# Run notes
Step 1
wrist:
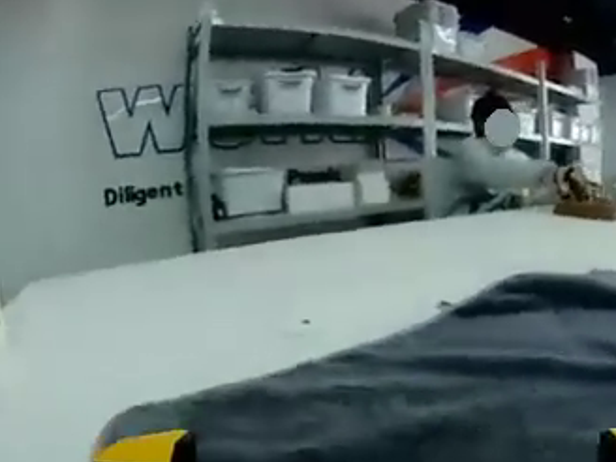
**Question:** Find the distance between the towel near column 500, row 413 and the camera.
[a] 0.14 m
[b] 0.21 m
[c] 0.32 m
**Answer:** b

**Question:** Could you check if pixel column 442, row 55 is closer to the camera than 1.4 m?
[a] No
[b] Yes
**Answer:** a

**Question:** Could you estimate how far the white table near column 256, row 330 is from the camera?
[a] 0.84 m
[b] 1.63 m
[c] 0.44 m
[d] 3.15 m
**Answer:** c

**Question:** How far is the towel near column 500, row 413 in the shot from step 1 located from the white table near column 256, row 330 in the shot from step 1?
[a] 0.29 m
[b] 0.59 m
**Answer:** a

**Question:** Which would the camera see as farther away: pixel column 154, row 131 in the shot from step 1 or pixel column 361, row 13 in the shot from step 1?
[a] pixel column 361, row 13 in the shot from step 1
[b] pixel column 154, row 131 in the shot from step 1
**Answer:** a

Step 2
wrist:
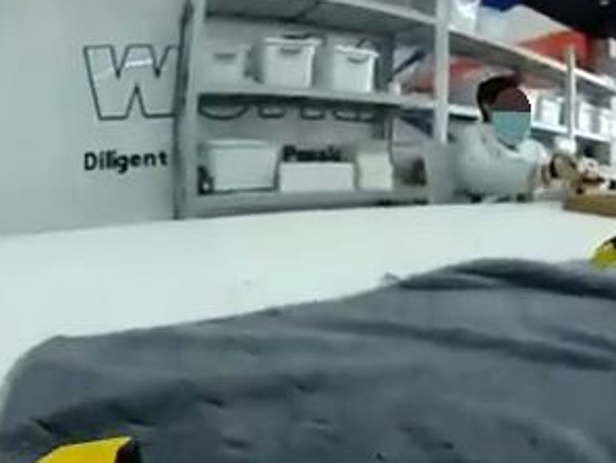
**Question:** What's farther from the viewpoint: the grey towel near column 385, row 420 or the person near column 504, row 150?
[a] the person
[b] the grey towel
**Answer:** a

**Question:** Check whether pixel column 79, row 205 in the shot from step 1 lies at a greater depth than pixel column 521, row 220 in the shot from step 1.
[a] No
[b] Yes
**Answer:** b

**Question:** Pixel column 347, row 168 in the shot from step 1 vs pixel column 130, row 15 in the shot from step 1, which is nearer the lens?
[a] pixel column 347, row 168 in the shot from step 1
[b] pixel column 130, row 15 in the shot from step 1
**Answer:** b

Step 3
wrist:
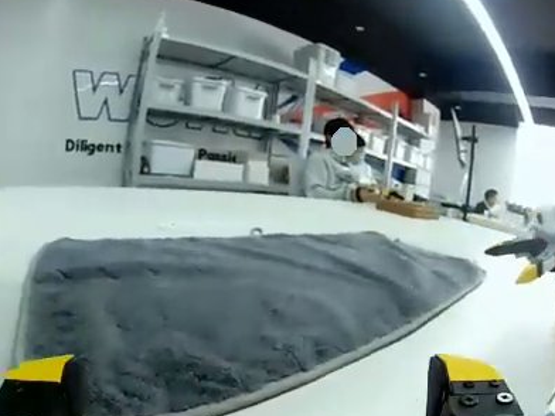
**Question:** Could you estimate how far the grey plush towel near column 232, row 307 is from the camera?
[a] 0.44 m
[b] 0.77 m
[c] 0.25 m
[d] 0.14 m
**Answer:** c

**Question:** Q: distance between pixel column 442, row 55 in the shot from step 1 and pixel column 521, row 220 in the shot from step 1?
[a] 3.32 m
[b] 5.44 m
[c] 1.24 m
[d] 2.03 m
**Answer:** d

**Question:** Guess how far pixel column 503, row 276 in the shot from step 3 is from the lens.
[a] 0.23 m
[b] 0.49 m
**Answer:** b

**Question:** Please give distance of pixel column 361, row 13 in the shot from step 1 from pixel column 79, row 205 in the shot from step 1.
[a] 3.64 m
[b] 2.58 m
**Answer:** b

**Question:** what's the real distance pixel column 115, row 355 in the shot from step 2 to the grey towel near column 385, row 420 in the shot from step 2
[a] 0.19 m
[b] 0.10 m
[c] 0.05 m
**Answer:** a

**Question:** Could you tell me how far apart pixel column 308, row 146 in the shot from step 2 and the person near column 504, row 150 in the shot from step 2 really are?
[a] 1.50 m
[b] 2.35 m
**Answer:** a

